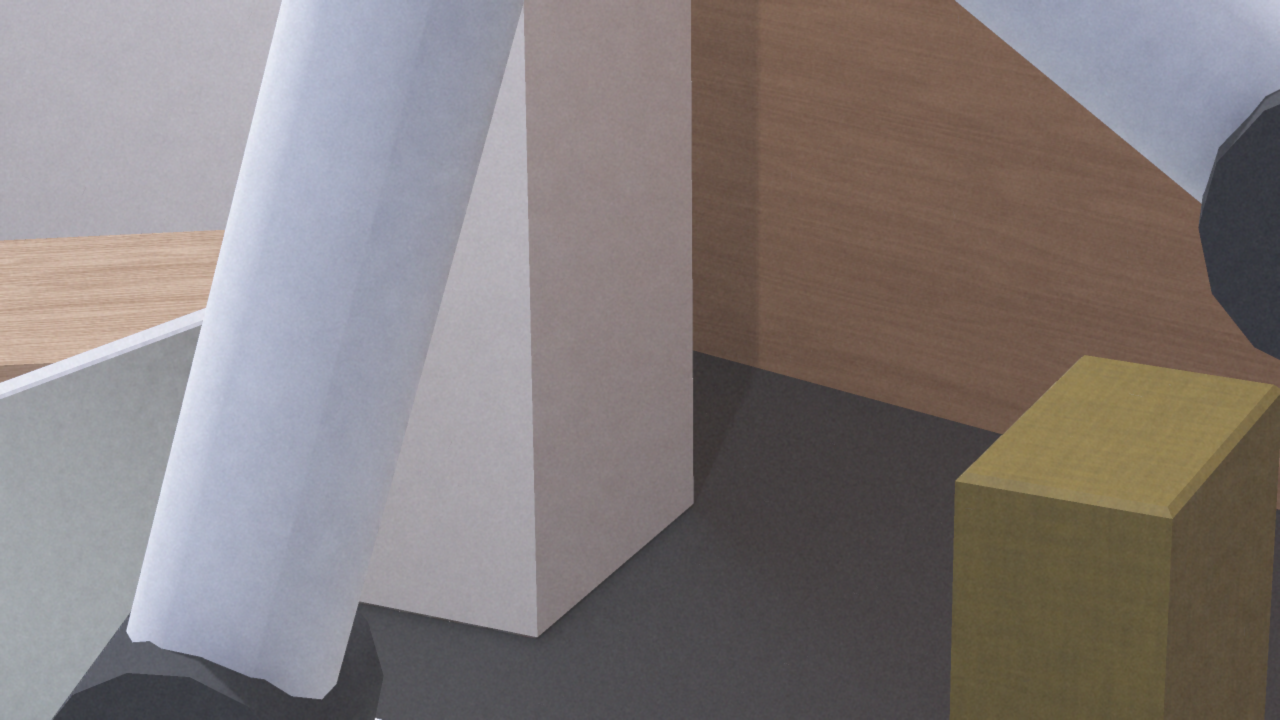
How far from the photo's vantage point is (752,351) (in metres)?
3.943

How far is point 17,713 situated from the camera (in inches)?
49.63

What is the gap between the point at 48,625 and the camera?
1255 millimetres

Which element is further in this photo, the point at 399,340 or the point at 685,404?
the point at 685,404

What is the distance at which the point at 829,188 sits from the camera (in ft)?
12.508

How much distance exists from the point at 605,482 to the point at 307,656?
2.325 meters

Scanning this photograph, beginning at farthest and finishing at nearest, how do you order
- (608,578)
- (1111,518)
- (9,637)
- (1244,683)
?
(608,578) → (1244,683) → (1111,518) → (9,637)

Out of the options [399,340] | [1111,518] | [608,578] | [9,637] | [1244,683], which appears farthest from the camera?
[608,578]

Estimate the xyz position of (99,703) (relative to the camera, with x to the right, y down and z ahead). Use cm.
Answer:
(-15.6, 9.9, 107.1)

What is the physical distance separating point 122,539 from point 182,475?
208mm

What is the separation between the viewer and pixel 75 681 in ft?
4.191

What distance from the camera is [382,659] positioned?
3292mm

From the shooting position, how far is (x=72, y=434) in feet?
4.028

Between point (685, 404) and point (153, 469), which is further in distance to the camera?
point (685, 404)

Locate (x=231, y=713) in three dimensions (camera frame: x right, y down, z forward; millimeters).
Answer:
(-117, 101, 1064)

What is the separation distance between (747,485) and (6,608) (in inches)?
95.83

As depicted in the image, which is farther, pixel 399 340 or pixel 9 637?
pixel 9 637

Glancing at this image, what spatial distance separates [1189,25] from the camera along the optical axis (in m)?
0.967

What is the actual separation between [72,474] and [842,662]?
208.7cm

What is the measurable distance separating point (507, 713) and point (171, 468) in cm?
213.2

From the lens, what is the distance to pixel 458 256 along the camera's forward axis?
10.576 feet

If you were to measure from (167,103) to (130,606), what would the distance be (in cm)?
205.9

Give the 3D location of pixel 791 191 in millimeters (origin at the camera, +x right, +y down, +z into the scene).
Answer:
(157, -174, 3845)
